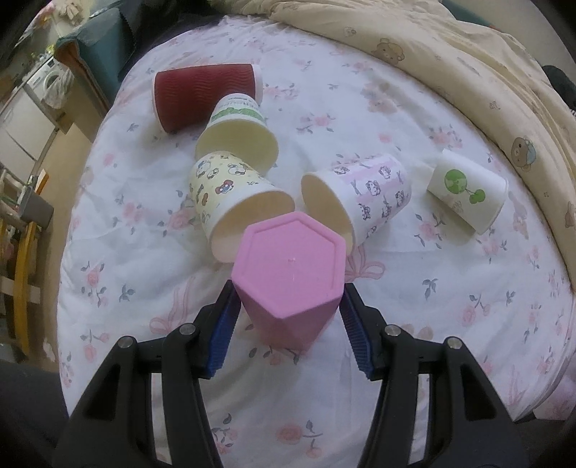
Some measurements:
In terms of distance from the camera, by what margin does the spot at pixel 315,213 exceed the spot at pixel 305,244, in centimeters? A rough figure will do. Leave out the unit. 9
Work out how far the pink hexagonal cup is from the camera's viewpoint. (in centimeters) A rough figure will do. Leave out the unit. If something is missing from the image, reply "absent". 9
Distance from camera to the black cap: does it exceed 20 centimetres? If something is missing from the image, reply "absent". absent
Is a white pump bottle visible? nope
